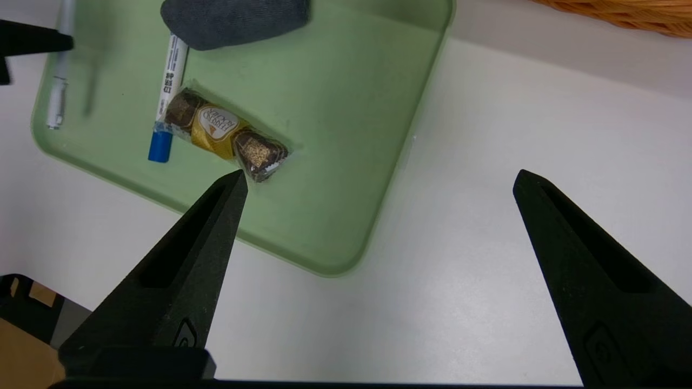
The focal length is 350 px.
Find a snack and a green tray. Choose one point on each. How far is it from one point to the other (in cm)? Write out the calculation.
Snack: pixel (198, 120), depth ≈ 29.9 cm
Green tray: pixel (325, 82), depth ≈ 31.2 cm
Difference in the image plane ≈ 11.4 cm
Depth difference = 31.2 − 29.9 = 1.3 cm
Straight-line distance = √(difference in the image plane² + depth difference²) = √(11.4² + 1.3²) = 11.5 cm
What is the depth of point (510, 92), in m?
0.281
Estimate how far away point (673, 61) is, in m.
0.258
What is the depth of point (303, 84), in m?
0.316
